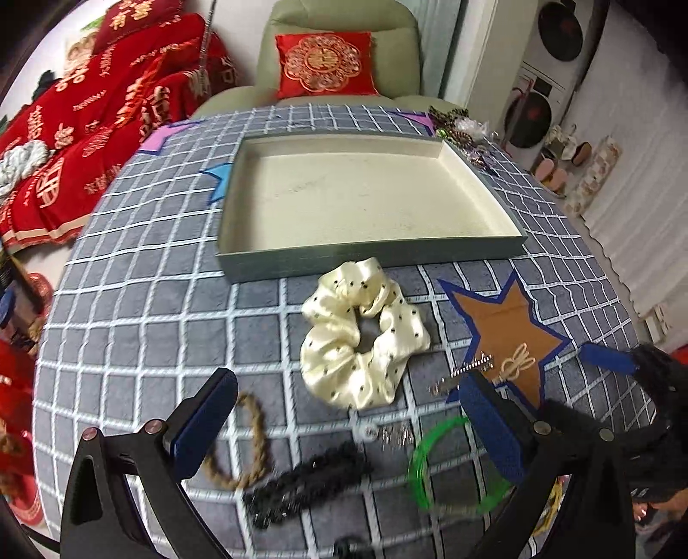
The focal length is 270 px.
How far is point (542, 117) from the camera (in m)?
1.212
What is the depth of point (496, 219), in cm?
26.6
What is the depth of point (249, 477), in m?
0.123
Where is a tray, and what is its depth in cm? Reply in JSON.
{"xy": [311, 202], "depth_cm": 25.6}
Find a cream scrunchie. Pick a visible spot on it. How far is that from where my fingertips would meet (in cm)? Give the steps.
Where the fingertips would meet: pixel (346, 363), depth: about 13.1 cm
Cream scrunchie: pixel (342, 377), depth: about 15.6 cm
Forward = object depth - fingertip depth = 15.6 - 13.1 = 2.5 cm
Right of the fingertips: about -0.2 cm
Down from the fingertips: about 1.6 cm
Total distance = sqrt(forward^2 + right^2 + down^2) = sqrt(2.5^2 + (-0.2)^2 + 1.6^2) = 3.0 cm
